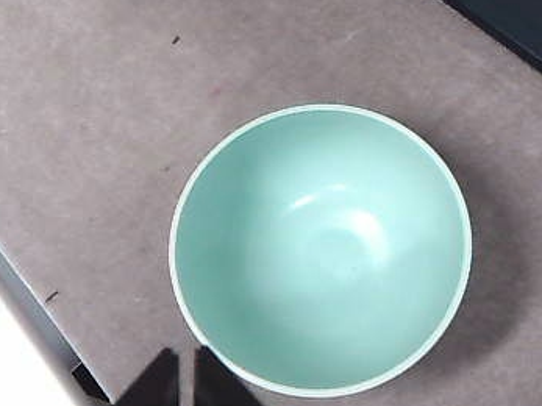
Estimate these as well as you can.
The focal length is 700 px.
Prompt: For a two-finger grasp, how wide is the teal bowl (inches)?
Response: About 4.6 in across.

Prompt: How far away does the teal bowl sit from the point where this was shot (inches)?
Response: About 12.9 in.

